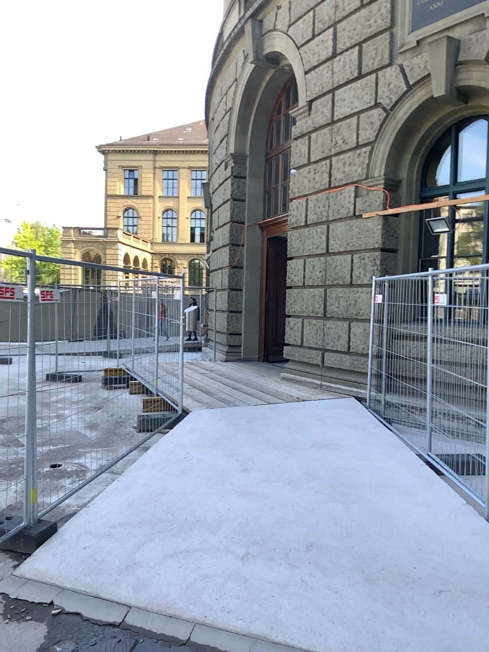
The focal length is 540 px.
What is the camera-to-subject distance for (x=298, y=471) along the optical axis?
477 centimetres

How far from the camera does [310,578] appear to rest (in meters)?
3.15

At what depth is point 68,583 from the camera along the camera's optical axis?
305 centimetres

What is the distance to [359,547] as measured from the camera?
349cm

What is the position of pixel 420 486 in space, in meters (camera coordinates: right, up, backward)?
(1.47, -1.40, -4.52)

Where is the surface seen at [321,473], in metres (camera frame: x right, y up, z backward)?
(0.67, -1.35, -4.72)

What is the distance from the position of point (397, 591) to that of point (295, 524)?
919 mm

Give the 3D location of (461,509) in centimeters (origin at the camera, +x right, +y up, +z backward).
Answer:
(165, -145, -412)

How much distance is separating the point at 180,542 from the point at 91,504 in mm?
919

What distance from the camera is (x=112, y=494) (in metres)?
4.21

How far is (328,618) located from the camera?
9.20 ft

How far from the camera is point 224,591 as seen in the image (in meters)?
3.04

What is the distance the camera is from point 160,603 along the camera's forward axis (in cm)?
293

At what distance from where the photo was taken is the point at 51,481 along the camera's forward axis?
464 centimetres
